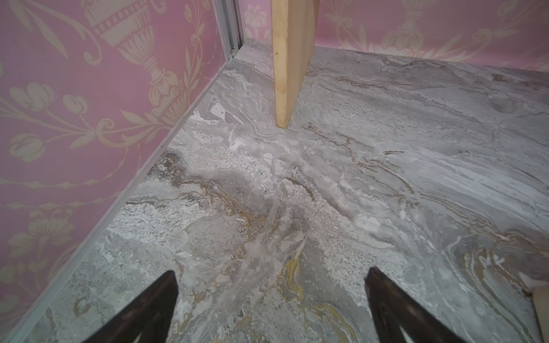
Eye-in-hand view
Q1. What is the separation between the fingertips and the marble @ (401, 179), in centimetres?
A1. 18.4

